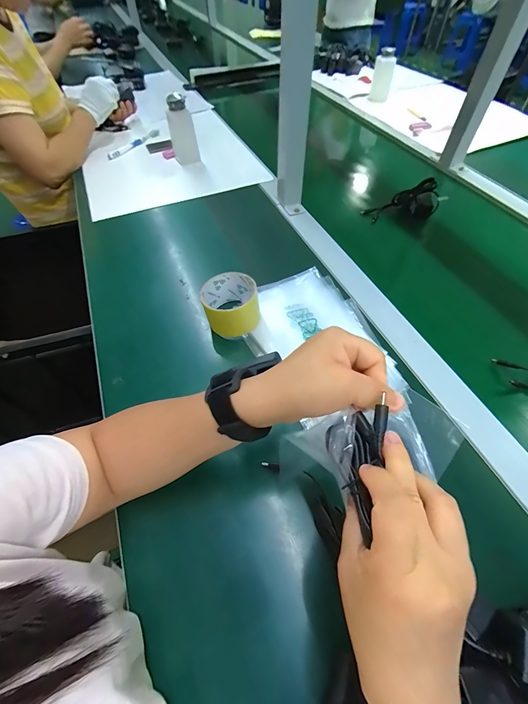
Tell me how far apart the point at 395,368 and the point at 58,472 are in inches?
15.29

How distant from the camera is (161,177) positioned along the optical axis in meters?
0.860

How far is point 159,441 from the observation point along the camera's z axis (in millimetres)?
281

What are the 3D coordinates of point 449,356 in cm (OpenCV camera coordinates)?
(72.6, 1.7, 118.7)

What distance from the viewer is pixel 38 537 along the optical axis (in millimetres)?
217

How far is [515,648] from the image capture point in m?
0.233

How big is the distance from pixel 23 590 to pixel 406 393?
400 millimetres

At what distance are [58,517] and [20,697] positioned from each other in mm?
103

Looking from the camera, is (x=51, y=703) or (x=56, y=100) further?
(x=56, y=100)

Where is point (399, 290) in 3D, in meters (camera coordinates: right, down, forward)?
(0.495, -0.223, 1.115)

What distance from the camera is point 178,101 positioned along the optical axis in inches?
26.28

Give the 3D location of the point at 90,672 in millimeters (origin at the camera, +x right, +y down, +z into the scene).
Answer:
(-97, 179, 170)

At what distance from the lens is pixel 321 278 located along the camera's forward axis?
0.516m

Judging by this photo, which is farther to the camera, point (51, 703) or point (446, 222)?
point (446, 222)

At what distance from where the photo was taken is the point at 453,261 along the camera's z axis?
1.036 metres

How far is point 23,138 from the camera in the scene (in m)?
0.653

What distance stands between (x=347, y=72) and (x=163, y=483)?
151.2cm

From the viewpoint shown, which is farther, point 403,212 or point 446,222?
point 446,222

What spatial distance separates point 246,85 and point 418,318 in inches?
46.40

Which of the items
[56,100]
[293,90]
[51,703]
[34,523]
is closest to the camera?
[51,703]

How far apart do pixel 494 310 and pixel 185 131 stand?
1.133m

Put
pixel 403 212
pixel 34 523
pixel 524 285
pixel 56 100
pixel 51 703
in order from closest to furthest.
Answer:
1. pixel 51 703
2. pixel 34 523
3. pixel 403 212
4. pixel 56 100
5. pixel 524 285

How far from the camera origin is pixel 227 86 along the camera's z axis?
1.219 meters
